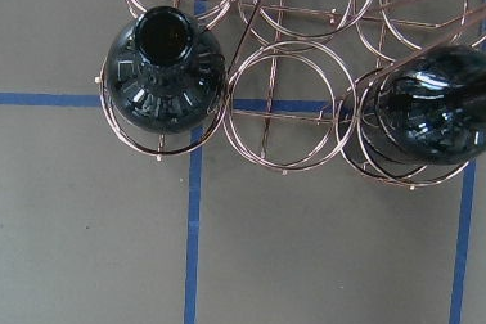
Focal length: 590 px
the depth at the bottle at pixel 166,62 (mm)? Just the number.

253

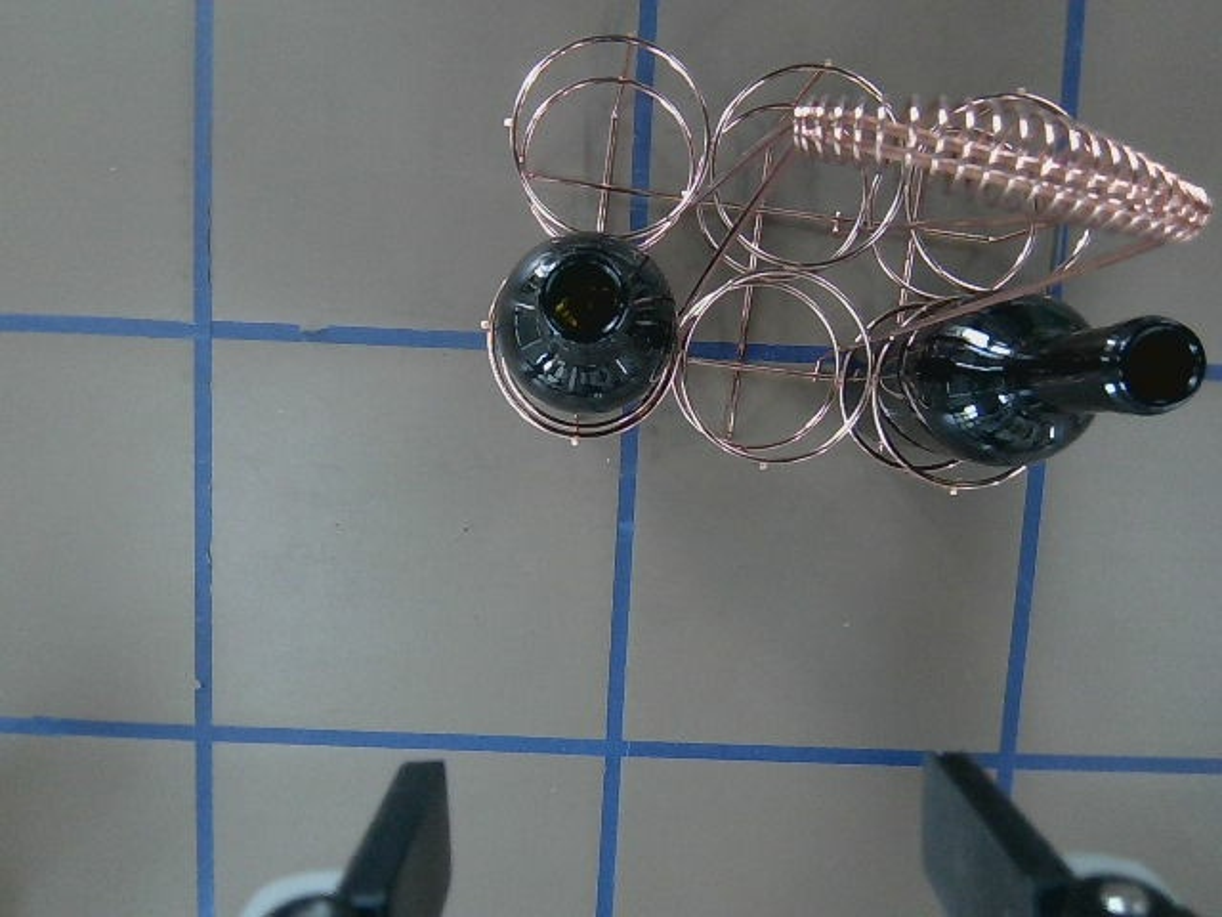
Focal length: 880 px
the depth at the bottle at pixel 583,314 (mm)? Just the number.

250

